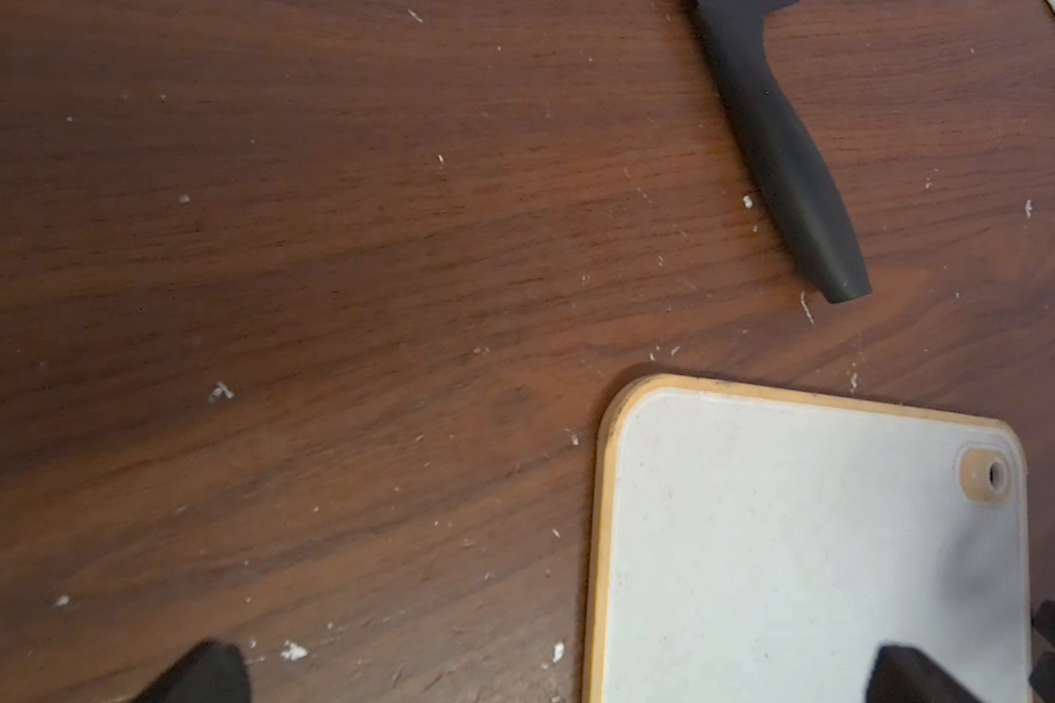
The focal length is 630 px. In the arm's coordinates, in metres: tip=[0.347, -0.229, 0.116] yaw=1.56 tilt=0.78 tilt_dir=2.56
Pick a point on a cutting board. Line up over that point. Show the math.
Cutting board: at (808, 527)
Going straight down, the gripper lands at: (400, 537)
Offset right in the picture ≈ 0.159 m
Offset up in the picture ≈ -0.012 m
Picture right, in the arm's axes = (cos(yaw), sin(yaw)) = (cos(1.56), sin(1.56)) = (0.011, 1.000)
Picture up, in the arm's axes = (-sin(yaw), cos(yaw)) = (-1.000, 0.011)
Move = offset right × picture right + offset up × picture up = 0.159 × (0.011, 1.000) + (-0.012) × (-1.000, 0.011) = (0.014, 0.159) m
New position = tip + move = (0.347, -0.229) + (0.014, 0.159) = (0.361, -0.070) m
Distance to move = √(0.014² + 0.159²) = 0.160 m
Lined up already (within 0.02 m)? 0.160 ≥ 0.02, so no
